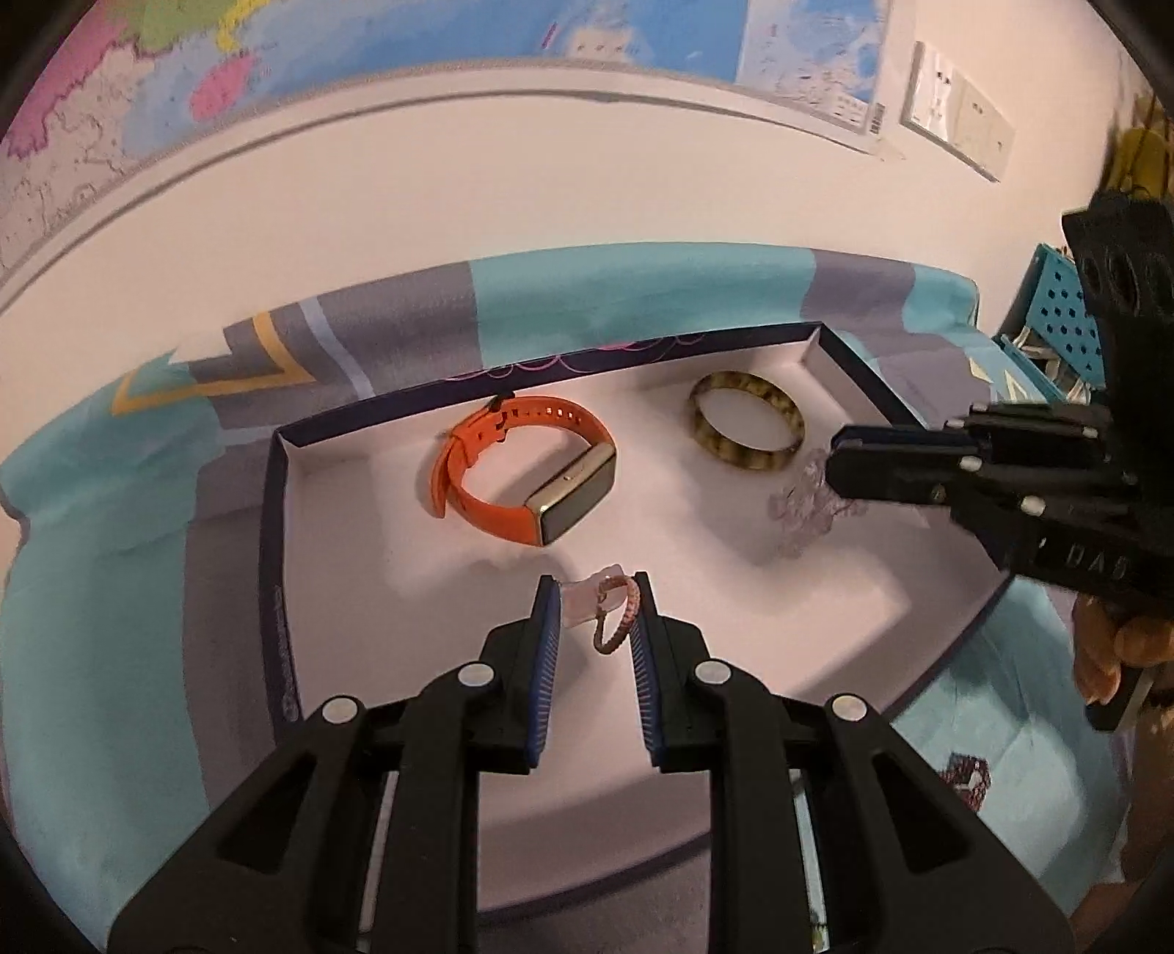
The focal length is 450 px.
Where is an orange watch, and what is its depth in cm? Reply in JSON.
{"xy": [585, 481], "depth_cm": 15.9}
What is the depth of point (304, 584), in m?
0.141
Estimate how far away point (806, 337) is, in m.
0.243
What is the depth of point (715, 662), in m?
0.080
